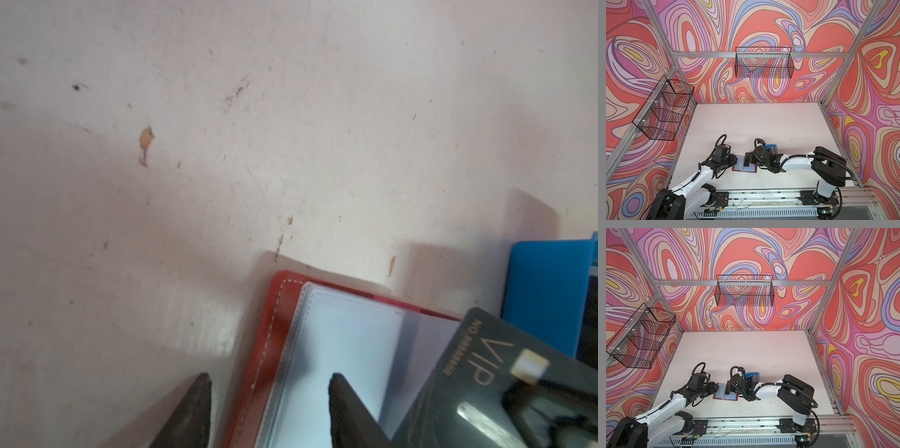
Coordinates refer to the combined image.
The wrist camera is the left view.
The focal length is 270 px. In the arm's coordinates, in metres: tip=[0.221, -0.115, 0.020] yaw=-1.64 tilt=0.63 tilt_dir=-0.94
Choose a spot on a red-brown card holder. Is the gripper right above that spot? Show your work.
Red-brown card holder: at (272, 334)
Where the gripper would land: (256, 380)
Offset right in the picture ≈ 0.006 m
Offset up in the picture ≈ 0.015 m
Picture right, in the arm's axes = (cos(yaw), sin(yaw)) = (cos(-1.64), sin(-1.64)) = (-0.069, -0.998)
Picture up, in the arm's axes = (-sin(yaw), cos(yaw)) = (0.998, -0.069)
Move = offset right × picture right + offset up × picture up = 0.006 × (-0.069, -0.998) + 0.015 × (0.998, -0.069) = (0.015, -0.007) m
New position = tip + move = (0.221, -0.115) + (0.015, -0.007) = (0.236, -0.122) m
Distance to move = √(0.015² + (-0.007)²) = 0.017 m
Lined up (within 0.02 m)? 0.017 < 0.02, so yes
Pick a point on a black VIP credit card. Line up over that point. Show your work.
Black VIP credit card: at (469, 377)
Where the gripper would land: (256, 380)
Offset right in the picture ≈ 0.080 m
Offset up in the picture ≈ -0.004 m
Picture right, in the arm's axes = (cos(yaw), sin(yaw)) = (cos(-1.64), sin(-1.64)) = (-0.069, -0.998)
Picture up, in the arm's axes = (-sin(yaw), cos(yaw)) = (0.998, -0.069)
Move = offset right × picture right + offset up × picture up = 0.080 × (-0.069, -0.998) + (-0.004) × (0.998, -0.069) = (-0.010, -0.080) m
New position = tip + move = (0.221, -0.115) + (-0.010, -0.080) = (0.211, -0.195) m
Distance to move = √((-0.010)² + (-0.080)²) = 0.081 m
Lined up to begin with (within 0.02 m)? 0.081 ≥ 0.02, so no
